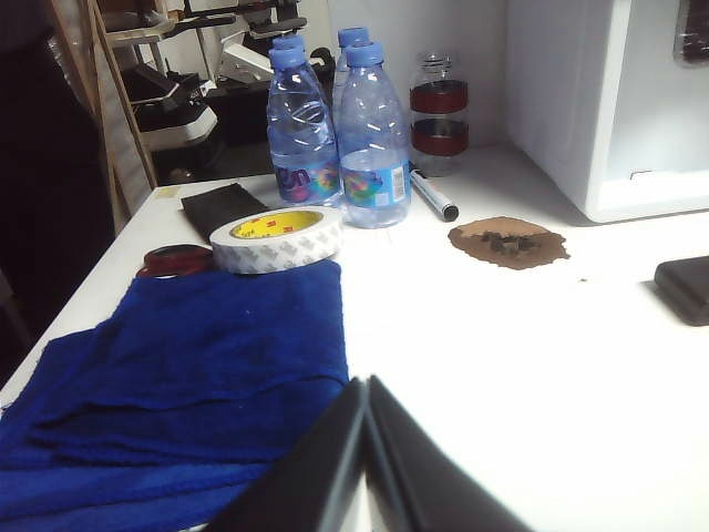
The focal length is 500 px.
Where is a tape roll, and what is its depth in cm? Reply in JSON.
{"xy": [284, 238], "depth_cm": 40.8}
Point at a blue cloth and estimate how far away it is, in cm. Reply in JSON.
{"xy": [104, 451], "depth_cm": 29.3}
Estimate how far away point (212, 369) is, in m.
0.33
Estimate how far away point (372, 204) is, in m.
0.48
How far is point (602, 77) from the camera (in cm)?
38.9
